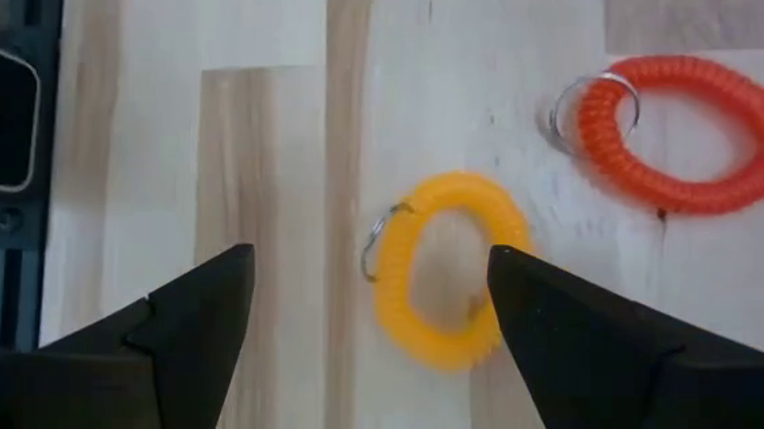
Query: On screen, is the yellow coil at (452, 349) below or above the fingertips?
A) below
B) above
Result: A
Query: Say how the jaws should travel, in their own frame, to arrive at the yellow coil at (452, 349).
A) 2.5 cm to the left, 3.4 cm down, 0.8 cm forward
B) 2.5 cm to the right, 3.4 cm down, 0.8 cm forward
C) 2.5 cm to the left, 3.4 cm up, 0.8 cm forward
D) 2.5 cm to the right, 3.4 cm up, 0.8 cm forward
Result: B
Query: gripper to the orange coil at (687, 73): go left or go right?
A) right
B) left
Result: A
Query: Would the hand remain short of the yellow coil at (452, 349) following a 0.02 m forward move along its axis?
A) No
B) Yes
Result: A
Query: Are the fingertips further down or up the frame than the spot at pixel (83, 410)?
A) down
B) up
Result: B
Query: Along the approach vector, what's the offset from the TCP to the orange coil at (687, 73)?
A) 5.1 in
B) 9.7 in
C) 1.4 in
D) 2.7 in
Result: C
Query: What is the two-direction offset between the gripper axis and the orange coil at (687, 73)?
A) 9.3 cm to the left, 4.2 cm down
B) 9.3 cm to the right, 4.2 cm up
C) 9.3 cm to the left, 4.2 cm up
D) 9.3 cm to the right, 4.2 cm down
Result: B
